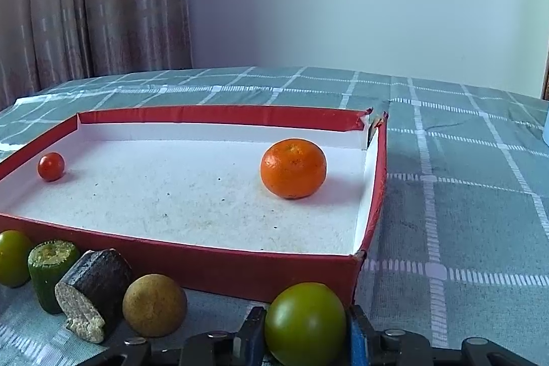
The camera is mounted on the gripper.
Prompt: If the picture stays fixed, which way must the frame move to put the round green fruit at (8, 251) in the centre, left or right?
A. left B. right
Response: A. left

Prompt: To line the tomato at (305, 319) up vertically with the round green fruit at (8, 251) in the picture, must the tomato at (305, 319) slide to the left?
A. no B. yes
Response: B. yes

Prompt: With a depth crop keeping only points closer than some threshold, which of the tomato at (305, 319) or the orange fruit at (294, 165) could be kept while the other is removed?
A. the orange fruit B. the tomato
Response: B. the tomato

